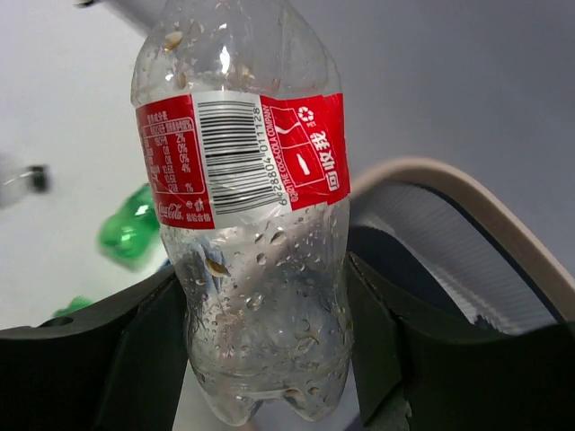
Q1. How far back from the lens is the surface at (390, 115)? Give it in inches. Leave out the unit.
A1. 18.8

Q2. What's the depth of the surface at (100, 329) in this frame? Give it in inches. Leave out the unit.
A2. 2.7

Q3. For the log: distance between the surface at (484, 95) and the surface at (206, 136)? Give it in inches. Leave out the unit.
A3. 15.6

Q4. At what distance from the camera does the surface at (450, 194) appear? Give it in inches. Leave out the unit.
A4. 11.1

